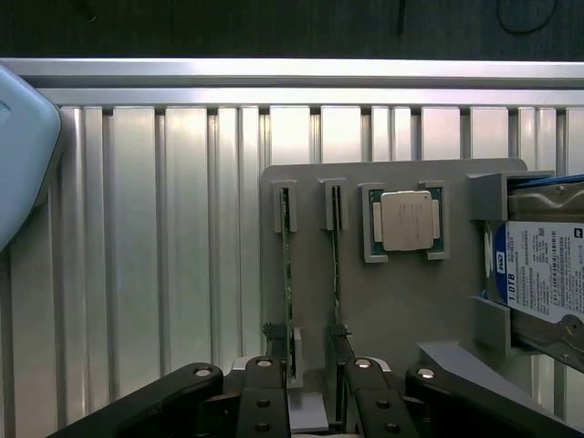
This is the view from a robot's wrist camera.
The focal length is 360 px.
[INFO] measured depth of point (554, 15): 117 cm
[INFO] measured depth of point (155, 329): 28 cm
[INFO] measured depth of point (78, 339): 27 cm
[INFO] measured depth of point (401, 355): 28 cm
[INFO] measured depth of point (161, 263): 28 cm
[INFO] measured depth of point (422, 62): 28 cm
